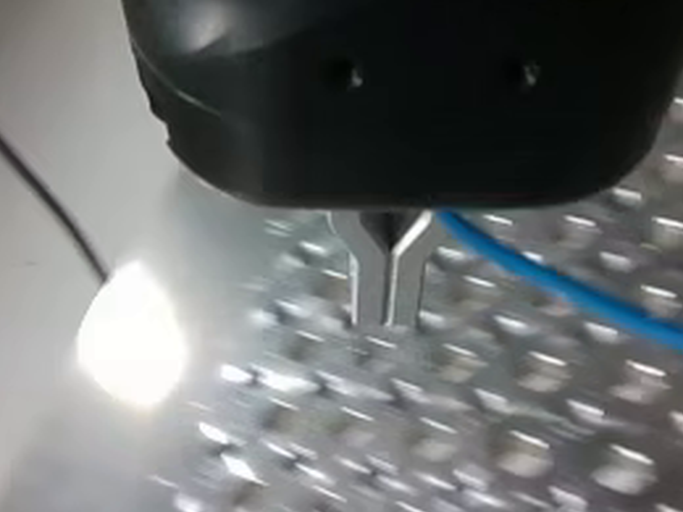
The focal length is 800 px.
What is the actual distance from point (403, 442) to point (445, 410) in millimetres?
12

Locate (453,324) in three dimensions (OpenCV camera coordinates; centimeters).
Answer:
(2.7, 1.7, 19.5)

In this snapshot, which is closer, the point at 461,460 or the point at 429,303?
the point at 461,460

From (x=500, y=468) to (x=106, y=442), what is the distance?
10.3 centimetres

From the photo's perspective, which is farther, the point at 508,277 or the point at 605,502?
the point at 508,277

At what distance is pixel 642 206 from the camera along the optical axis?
0.198 m

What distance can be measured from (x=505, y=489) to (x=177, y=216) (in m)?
0.137

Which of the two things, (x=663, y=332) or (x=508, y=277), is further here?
(x=508, y=277)

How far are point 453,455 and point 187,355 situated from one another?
0.264ft

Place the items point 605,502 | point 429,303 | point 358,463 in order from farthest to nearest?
point 429,303, point 358,463, point 605,502

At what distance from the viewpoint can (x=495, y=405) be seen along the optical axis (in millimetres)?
179

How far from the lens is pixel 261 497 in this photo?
0.601 ft

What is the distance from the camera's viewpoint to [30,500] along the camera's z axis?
0.205 meters

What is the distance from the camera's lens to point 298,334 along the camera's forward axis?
209 mm

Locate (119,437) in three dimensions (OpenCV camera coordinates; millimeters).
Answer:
(-58, 48, 207)

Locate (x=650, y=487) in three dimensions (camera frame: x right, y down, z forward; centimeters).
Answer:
(6.1, 4.5, 15.7)

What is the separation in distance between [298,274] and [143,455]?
6.3 centimetres

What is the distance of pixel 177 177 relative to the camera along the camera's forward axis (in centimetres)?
26.5

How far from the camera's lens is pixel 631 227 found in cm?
19.5

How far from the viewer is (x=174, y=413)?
0.206 meters

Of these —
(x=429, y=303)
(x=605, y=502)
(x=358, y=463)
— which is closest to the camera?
(x=605, y=502)

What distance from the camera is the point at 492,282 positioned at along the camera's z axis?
19.9cm

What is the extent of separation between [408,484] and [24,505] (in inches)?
4.03
